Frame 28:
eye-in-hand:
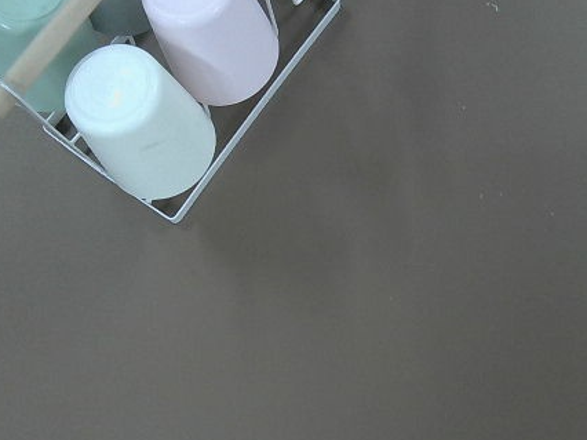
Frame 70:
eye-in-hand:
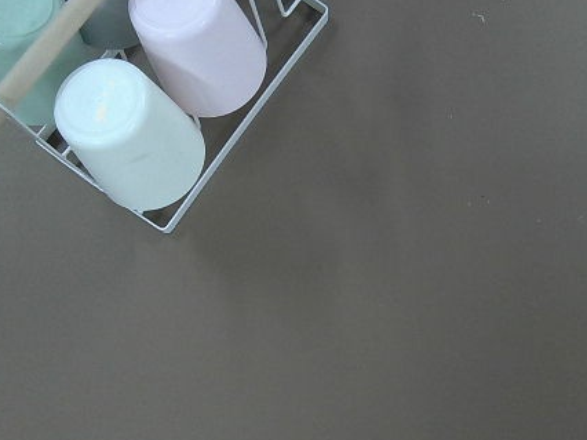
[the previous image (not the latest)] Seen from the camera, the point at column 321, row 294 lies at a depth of 19 inches.
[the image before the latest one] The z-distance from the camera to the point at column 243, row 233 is 20 inches.
